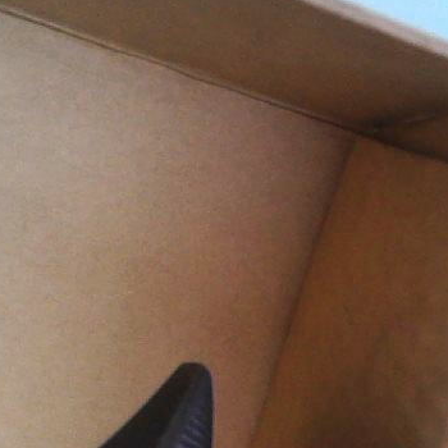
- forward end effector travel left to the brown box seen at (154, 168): 3 in
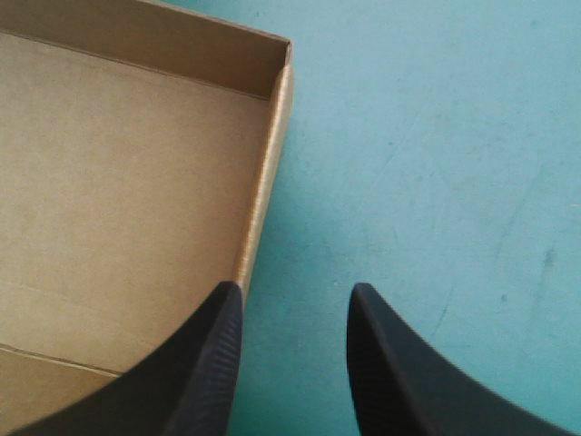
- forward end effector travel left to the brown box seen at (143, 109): 7 in
